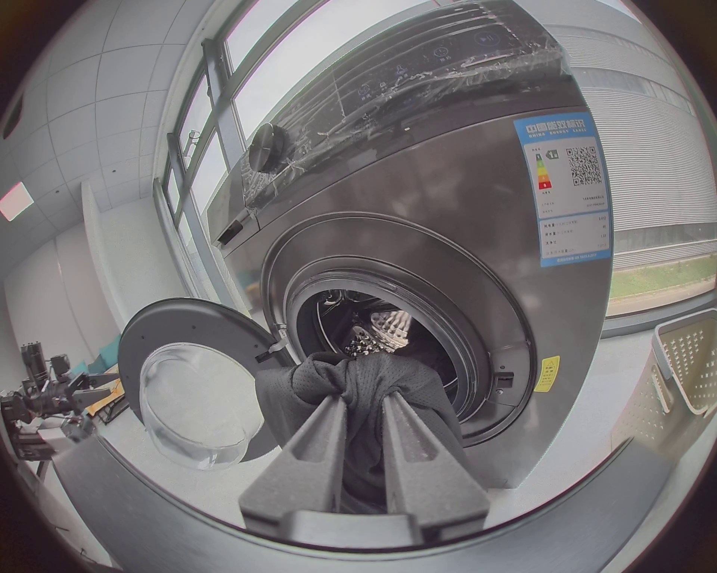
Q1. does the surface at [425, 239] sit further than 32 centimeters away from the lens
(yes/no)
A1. No.

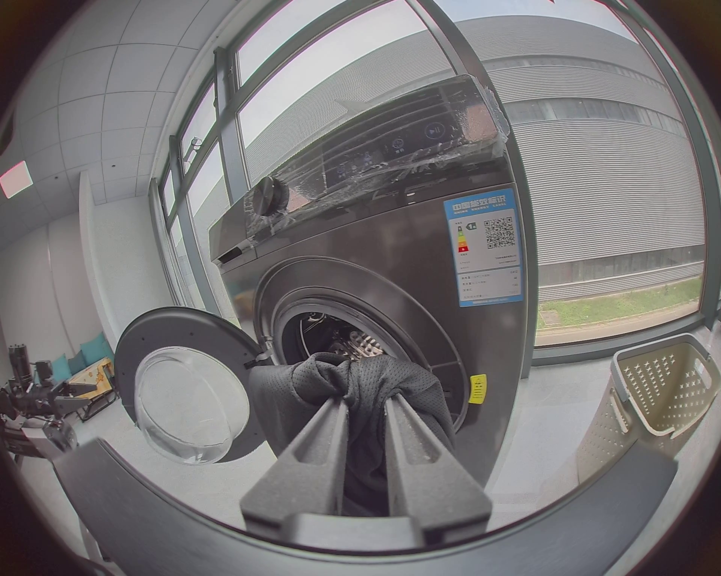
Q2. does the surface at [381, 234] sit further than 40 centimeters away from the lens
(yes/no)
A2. No.

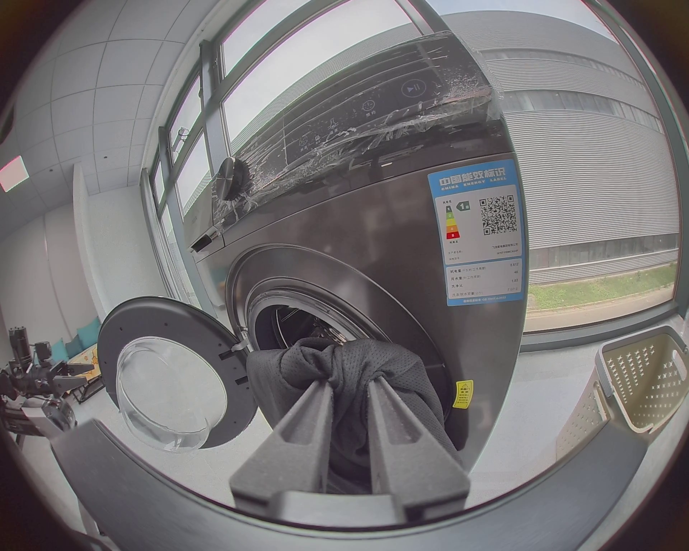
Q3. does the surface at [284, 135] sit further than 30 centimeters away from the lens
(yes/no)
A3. No.

